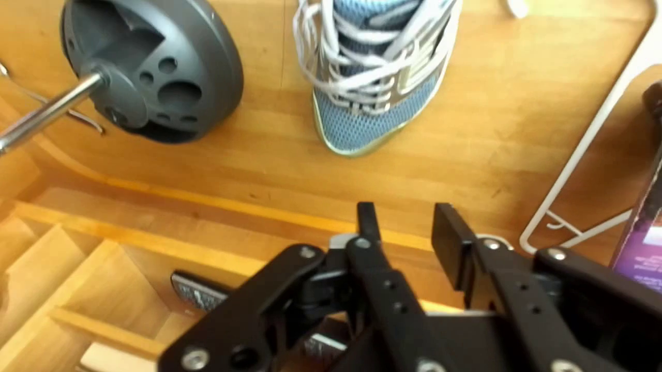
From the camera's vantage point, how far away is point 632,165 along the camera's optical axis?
12.95 inches

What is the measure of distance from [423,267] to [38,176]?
2.186 feet

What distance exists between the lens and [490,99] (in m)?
0.330

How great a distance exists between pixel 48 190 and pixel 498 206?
73.6 centimetres

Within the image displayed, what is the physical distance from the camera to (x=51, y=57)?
0.474m

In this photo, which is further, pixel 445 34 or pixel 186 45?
pixel 186 45

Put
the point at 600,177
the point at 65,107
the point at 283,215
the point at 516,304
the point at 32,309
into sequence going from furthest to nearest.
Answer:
1. the point at 283,215
2. the point at 32,309
3. the point at 600,177
4. the point at 65,107
5. the point at 516,304

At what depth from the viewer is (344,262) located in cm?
12.4

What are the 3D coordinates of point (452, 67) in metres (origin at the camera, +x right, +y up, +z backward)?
(0.100, 0.101, -0.321)

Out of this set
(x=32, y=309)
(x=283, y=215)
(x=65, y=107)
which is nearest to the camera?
(x=65, y=107)

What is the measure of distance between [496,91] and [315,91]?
0.154 m

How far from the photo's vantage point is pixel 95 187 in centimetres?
64.0

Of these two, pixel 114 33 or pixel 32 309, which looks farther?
pixel 32 309

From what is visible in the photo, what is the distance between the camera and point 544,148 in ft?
1.130

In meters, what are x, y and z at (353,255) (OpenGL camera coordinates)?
(0.006, -0.022, -0.120)

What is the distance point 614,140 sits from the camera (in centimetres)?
31.9

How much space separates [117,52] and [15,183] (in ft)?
1.507

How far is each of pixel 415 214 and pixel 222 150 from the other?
0.258 meters

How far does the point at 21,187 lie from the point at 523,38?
2.521 ft

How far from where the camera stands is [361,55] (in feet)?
0.752

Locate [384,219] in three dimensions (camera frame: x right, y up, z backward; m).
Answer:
(0.064, -0.041, -0.483)

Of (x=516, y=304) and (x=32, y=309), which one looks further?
(x=32, y=309)

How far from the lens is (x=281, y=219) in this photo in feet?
1.730
